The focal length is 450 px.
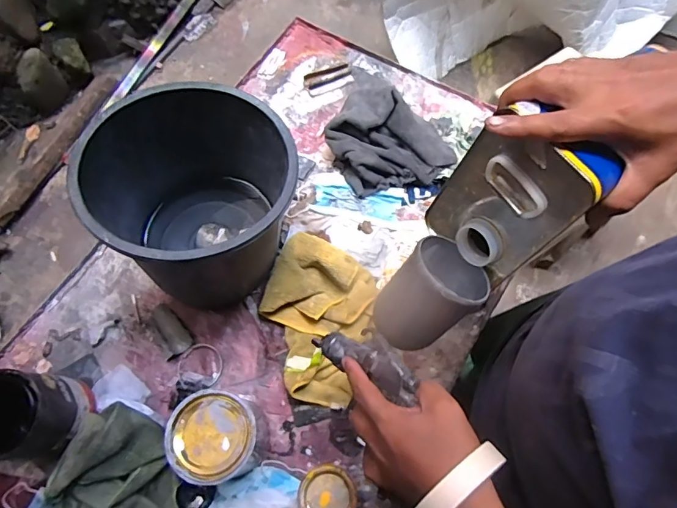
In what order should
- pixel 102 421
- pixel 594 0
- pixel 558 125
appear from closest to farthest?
pixel 558 125 < pixel 102 421 < pixel 594 0

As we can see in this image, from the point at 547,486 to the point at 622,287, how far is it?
0.507ft

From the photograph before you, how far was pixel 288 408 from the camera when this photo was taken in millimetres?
676

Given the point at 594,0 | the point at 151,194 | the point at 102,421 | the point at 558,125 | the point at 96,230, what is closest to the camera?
the point at 558,125

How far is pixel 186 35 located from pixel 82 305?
4.948 feet

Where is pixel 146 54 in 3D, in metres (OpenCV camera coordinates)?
(-0.759, -0.790, 1.796)

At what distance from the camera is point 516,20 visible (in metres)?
1.785

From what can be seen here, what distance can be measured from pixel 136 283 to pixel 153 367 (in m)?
0.150

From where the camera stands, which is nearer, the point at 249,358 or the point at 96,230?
the point at 96,230

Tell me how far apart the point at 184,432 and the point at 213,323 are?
0.695ft

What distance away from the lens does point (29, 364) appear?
69.5 cm

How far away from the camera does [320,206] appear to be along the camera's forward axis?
0.776m

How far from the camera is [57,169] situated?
1.612 metres

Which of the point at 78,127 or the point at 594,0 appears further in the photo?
the point at 78,127

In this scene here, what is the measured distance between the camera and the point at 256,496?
621 millimetres

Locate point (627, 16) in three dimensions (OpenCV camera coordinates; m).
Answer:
(1.013, -0.833, 1.595)

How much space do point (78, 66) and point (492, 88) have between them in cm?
155.9

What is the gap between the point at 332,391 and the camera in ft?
2.197

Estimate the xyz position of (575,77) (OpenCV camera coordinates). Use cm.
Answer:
(17.7, -13.2, 33.9)

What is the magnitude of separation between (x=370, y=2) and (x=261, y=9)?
1.508 feet

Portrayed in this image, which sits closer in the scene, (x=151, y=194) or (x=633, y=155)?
(x=633, y=155)

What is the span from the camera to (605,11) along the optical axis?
1.521m

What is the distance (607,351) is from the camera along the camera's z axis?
0.294 meters
